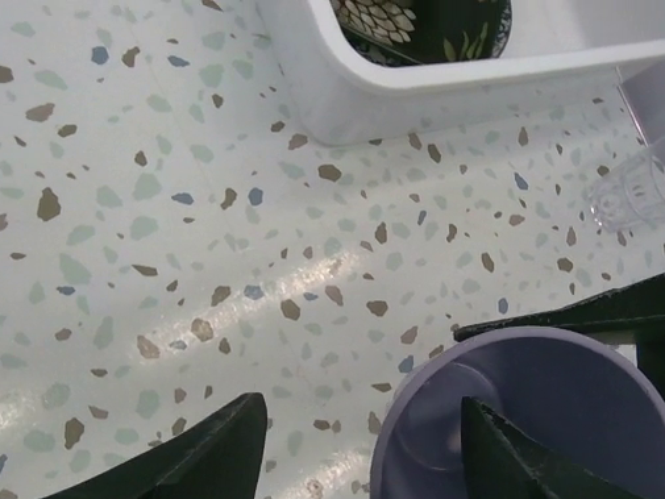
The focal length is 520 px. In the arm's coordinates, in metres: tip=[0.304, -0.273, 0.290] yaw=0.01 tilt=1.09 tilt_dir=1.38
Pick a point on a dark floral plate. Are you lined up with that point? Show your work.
Dark floral plate: pixel (395, 33)
Going straight down, the gripper lands at: (361, 404)
Error right in the image ≈ 0.095 m
Error up in the image ≈ 0.325 m
Image right, in the arm's axes = (cos(yaw), sin(yaw)) = (cos(0.01), sin(0.01)) = (1.000, 0.010)
Image up, in the arm's axes = (-sin(yaw), cos(yaw)) = (-0.010, 1.000)
Move = error right * image right + error up * image up = 0.095 * (1.000, 0.010) + 0.325 * (-0.010, 1.000) = (0.092, 0.326) m
Target = tip + move = (0.304, -0.273) + (0.092, 0.326) = (0.396, 0.053) m
Distance to move = sqrt(0.092^2 + 0.326^2) = 0.339 m
Lined up (within 0.02 m)? 0.339 >= 0.02, so no
